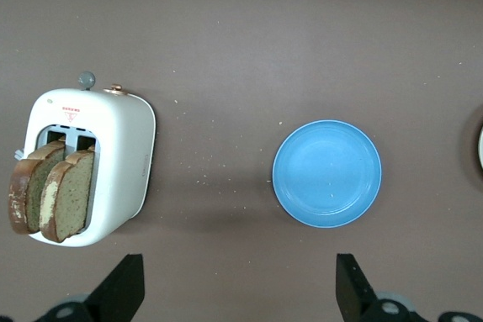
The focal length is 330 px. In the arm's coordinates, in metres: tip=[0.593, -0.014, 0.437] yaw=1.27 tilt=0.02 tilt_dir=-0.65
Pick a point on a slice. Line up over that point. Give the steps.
Slice: at (32, 171)
Where the gripper would land: (258, 146)
Offset right in the picture: about -0.262 m
Offset up in the picture: about 0.005 m, after correcting for the viewing angle (in raw pixels, the point is below the landing spot)
Picture right, in the arm's axes = (cos(yaw), sin(yaw)) = (cos(1.27), sin(1.27)) = (0.296, 0.955)
Picture up, in the arm's axes = (-sin(yaw), cos(yaw)) = (-0.955, 0.296)
Move = offset right * picture right + offset up * picture up = -0.262 * (0.296, 0.955) + 0.005 * (-0.955, 0.296) = (-0.082, -0.249) m
Goal = tip + move = (0.593, -0.014) + (-0.082, -0.249) = (0.511, -0.263) m
Distance to move = sqrt((-0.082)^2 + (-0.249)^2) = 0.262 m
Lined up before moving (within 0.02 m)? 0.262 >= 0.02, so no
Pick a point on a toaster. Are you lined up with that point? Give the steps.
Toaster: at (114, 120)
Where the gripper would land: (258, 146)
Offset right in the picture: about -0.193 m
Offset up in the picture: about 0.059 m
Picture right, in the arm's axes = (cos(yaw), sin(yaw)) = (cos(1.27), sin(1.27)) = (0.296, 0.955)
Picture up, in the arm's axes = (-sin(yaw), cos(yaw)) = (-0.955, 0.296)
Move = offset right * picture right + offset up * picture up = -0.193 * (0.296, 0.955) + 0.059 * (-0.955, 0.296) = (-0.113, -0.167) m
Goal = tip + move = (0.593, -0.014) + (-0.113, -0.167) = (0.480, -0.181) m
Distance to move = sqrt((-0.113)^2 + (-0.167)^2) = 0.202 m
Lined up (within 0.02 m)? 0.202 >= 0.02, so no
